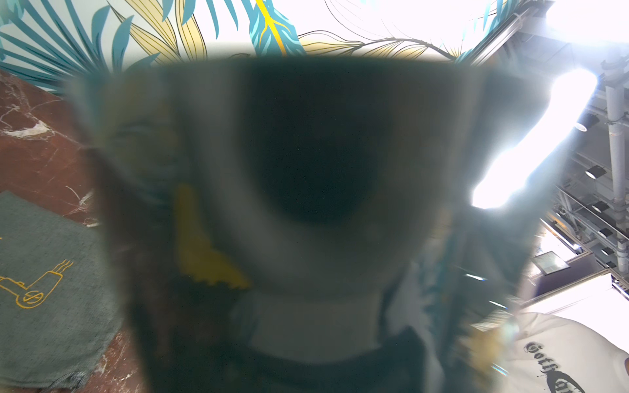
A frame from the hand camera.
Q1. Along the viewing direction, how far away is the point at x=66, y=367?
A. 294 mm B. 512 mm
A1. A

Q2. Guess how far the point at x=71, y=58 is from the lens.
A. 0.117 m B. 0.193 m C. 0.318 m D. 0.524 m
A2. D

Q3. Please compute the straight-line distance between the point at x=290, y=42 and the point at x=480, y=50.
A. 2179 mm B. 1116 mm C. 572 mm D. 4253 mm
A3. C

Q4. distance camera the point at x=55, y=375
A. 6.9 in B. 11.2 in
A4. B

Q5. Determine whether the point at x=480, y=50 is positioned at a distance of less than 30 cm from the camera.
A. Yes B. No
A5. B

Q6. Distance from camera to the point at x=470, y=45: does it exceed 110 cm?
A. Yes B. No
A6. B

